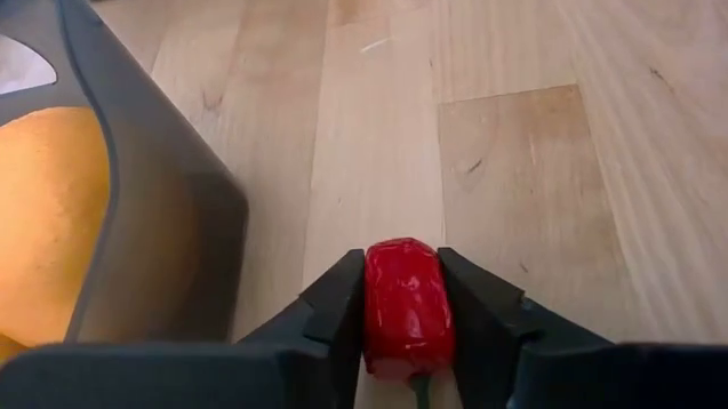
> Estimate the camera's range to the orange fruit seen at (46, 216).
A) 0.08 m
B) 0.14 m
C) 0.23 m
A
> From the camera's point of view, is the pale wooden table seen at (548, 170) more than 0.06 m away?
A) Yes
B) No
A
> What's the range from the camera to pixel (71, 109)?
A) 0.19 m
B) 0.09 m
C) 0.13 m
B
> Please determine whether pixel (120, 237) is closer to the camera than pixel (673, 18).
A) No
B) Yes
B
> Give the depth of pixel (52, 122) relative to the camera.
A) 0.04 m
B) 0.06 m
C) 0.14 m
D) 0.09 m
D
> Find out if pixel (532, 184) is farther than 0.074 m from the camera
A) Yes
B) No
A
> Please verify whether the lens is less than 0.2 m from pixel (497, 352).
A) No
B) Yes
B
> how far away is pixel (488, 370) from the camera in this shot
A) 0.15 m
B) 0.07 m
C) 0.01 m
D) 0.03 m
B
